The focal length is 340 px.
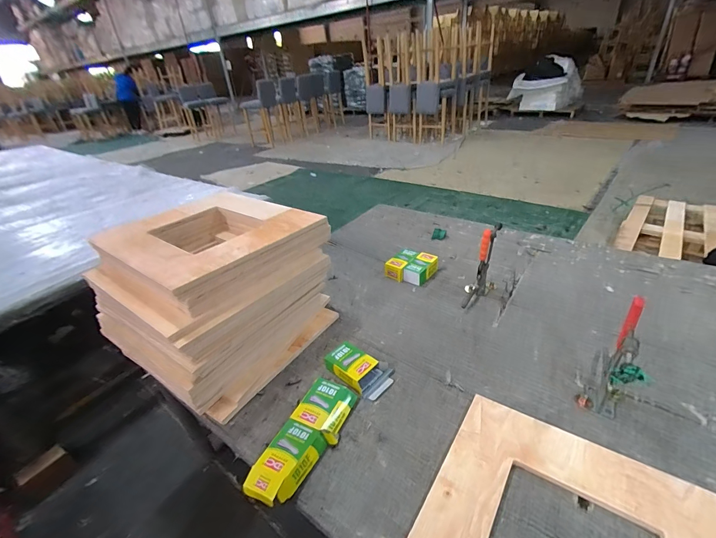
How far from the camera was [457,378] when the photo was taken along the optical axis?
0.762 m

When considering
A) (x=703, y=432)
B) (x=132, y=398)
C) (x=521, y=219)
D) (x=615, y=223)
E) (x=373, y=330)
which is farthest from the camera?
(x=521, y=219)

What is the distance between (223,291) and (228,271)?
0.043 m

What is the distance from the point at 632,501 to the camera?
525mm

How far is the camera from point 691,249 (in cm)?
196.4

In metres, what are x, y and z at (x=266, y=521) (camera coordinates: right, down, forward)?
(-0.276, 0.759, 1.019)

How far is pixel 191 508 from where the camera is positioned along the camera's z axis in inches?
42.25

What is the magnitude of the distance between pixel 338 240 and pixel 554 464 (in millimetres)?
1037

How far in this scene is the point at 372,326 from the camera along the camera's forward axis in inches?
37.05

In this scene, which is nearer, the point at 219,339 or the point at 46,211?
the point at 219,339

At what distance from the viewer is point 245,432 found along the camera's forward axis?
2.293ft

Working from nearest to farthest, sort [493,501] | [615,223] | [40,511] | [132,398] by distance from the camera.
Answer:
[493,501]
[40,511]
[132,398]
[615,223]

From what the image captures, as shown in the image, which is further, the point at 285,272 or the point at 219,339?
the point at 285,272

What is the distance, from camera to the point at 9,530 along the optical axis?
3.492 feet

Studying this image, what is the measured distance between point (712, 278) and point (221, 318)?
134.4 cm

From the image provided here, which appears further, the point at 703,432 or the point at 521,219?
the point at 521,219

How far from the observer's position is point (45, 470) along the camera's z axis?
115.2 centimetres

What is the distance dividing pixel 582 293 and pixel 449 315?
15.60 inches

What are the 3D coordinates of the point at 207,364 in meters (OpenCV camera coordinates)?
(-0.294, 0.185, 0.662)

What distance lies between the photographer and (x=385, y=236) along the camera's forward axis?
1.398 m

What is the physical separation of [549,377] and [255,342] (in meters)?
0.658

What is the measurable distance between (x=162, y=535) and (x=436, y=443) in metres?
0.949

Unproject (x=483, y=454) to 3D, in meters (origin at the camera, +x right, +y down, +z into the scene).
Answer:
(0.224, 0.331, 0.605)
